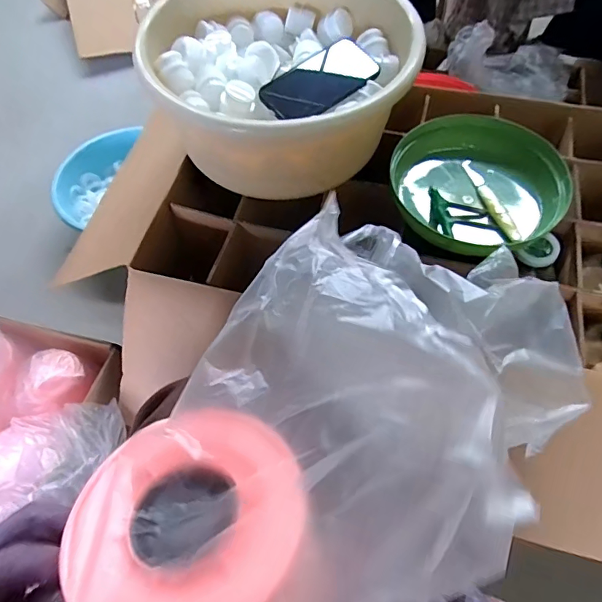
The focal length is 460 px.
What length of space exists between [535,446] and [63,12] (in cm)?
210.4

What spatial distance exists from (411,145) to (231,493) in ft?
1.812

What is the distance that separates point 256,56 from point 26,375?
0.552 m

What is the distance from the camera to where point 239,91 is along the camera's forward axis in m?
0.585

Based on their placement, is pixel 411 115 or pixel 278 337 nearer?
pixel 278 337

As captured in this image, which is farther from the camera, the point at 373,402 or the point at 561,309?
the point at 561,309

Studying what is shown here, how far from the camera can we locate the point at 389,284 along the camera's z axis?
0.795 ft

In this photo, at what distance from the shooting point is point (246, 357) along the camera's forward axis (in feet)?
0.846

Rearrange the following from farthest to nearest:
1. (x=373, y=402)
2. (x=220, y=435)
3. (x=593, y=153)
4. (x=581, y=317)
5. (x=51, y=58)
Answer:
(x=51, y=58) > (x=593, y=153) > (x=581, y=317) > (x=220, y=435) > (x=373, y=402)

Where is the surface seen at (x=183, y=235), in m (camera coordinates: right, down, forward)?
(-0.174, -0.095, 0.672)

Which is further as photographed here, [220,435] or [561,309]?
[561,309]

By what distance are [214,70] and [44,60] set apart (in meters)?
1.435

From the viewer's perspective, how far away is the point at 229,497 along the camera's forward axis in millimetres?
232

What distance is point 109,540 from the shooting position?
228mm

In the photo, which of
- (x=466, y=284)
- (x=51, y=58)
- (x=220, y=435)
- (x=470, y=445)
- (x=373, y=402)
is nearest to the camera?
(x=470, y=445)

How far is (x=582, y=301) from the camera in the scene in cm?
57.2

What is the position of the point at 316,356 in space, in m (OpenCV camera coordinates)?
(0.008, 0.030, 0.239)

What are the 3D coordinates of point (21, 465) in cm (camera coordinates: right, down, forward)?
(-34.7, 20.5, 54.5)

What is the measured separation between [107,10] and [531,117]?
1.457m

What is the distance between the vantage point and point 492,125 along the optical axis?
25.16 inches

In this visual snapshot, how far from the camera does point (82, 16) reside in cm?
153.4

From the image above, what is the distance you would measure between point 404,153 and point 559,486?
0.487 metres

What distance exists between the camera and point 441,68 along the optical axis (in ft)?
3.728
